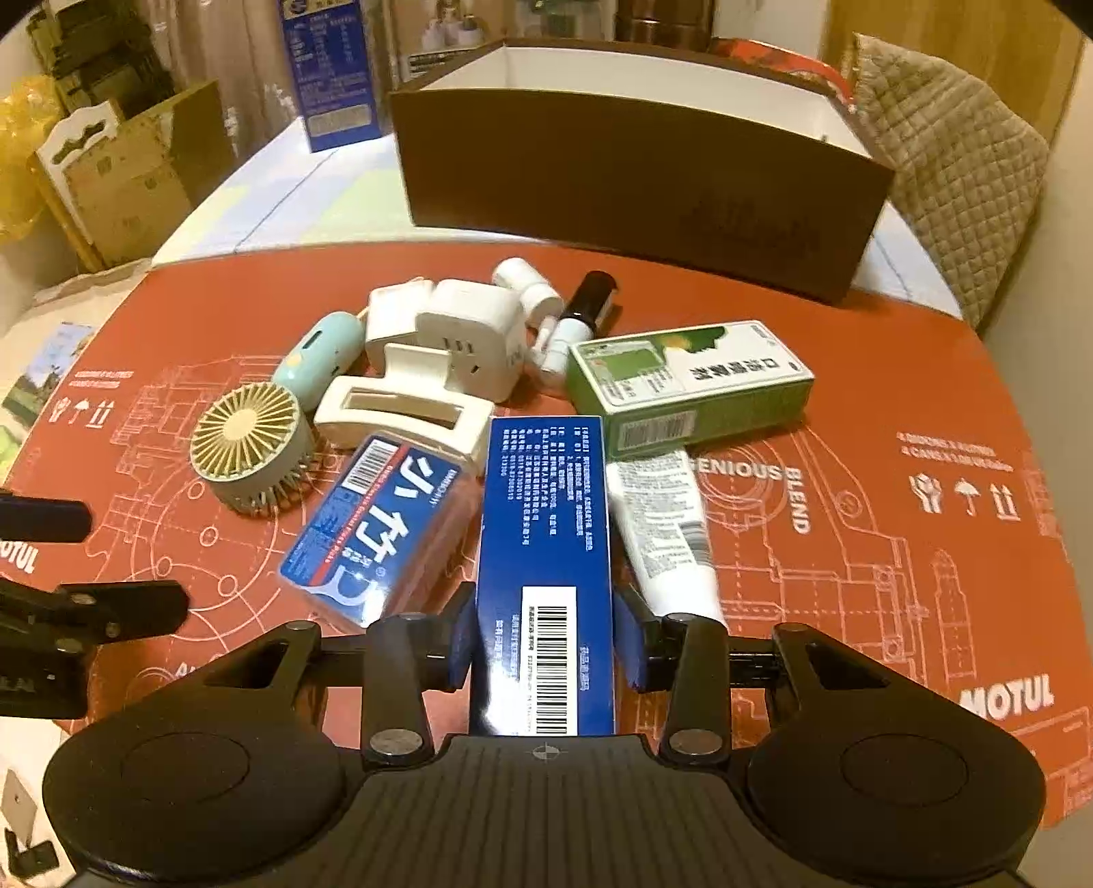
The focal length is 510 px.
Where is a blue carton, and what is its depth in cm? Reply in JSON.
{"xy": [544, 664], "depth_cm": 11.7}
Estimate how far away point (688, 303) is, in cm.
31.8
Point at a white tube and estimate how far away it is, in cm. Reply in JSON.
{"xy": [654, 494], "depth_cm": 22.3}
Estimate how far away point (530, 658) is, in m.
0.12
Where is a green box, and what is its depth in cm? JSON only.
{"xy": [662, 390], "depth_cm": 22.0}
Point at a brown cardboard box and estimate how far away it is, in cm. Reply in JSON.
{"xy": [650, 152], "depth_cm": 27.0}
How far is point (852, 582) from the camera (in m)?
0.21
